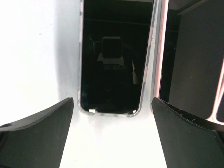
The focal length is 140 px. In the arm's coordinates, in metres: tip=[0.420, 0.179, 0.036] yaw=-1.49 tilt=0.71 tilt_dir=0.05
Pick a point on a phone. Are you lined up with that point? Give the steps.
Phone: pixel (113, 52)
Spot straight below the gripper: (112, 97)
Gap right in the picture ~ 0.002 m
Gap up in the picture ~ 0.052 m
Picture right, in the arm's axes = (cos(yaw), sin(yaw)) = (cos(-1.49), sin(-1.49)) = (0.081, -0.997)
Picture up, in the arm's axes = (-sin(yaw), cos(yaw)) = (0.997, 0.081)
Move = gap right * picture right + gap up * picture up = 0.002 * (0.081, -0.997) + 0.052 * (0.997, 0.081) = (0.052, 0.002) m
Target = tip + move = (0.420, 0.179) + (0.052, 0.002) = (0.472, 0.181) m
Distance to move = sqrt(0.052**2 + 0.002**2) = 0.052 m
Lined up (within 0.02 m)? 0.052 >= 0.02, so no
